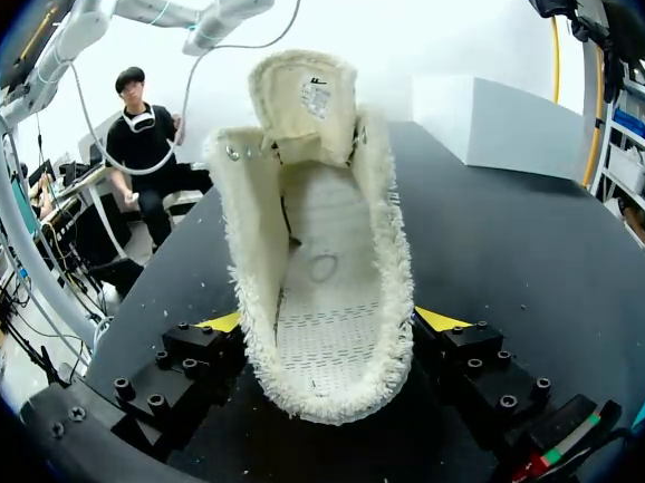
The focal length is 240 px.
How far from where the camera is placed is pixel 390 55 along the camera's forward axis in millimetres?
1036

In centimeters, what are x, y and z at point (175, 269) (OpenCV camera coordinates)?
(-12.8, 2.5, 17.6)

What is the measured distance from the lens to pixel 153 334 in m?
0.124

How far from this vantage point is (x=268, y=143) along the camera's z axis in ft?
0.512

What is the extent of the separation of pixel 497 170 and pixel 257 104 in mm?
359

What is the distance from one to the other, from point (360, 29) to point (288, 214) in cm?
146.7

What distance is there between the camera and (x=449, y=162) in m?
0.312

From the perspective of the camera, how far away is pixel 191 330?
2.99 inches

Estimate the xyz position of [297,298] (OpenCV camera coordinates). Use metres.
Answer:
(-0.014, 0.032, 0.128)

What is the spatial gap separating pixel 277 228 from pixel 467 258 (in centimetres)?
14.2

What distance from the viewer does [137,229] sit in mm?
1767

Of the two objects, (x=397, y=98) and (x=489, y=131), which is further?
(x=397, y=98)

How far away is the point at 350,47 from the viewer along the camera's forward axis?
1.032 m

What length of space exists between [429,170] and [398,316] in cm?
27.3

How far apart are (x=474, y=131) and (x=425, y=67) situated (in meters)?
1.249

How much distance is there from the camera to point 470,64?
3.162ft

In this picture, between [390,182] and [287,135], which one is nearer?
[390,182]

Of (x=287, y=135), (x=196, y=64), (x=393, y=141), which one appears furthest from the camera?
(x=196, y=64)

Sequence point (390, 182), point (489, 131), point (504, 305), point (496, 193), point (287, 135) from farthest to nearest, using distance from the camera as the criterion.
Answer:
point (489, 131) → point (496, 193) → point (287, 135) → point (504, 305) → point (390, 182)

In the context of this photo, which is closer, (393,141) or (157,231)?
(393,141)

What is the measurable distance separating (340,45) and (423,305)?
1.490 meters

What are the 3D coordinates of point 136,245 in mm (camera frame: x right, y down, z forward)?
(-1583, 59, 1550)

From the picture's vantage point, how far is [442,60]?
997 mm
